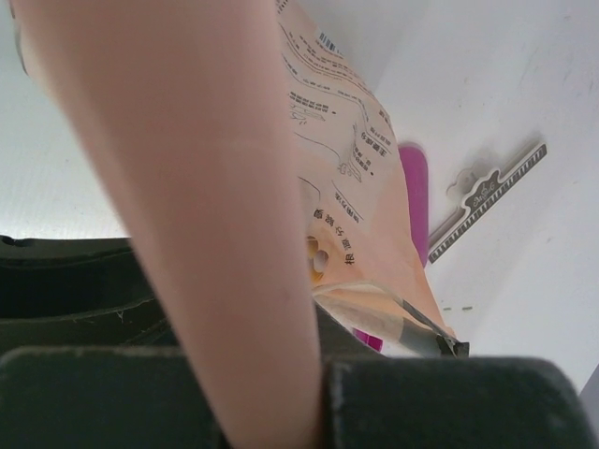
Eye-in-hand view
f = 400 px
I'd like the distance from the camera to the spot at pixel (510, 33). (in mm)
335 mm
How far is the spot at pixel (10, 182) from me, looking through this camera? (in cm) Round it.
27 cm
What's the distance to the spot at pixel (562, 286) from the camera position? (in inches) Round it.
17 in
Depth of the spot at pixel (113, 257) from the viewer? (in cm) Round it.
13 cm
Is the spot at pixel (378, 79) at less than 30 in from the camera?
yes
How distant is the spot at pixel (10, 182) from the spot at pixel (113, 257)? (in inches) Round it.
8 in
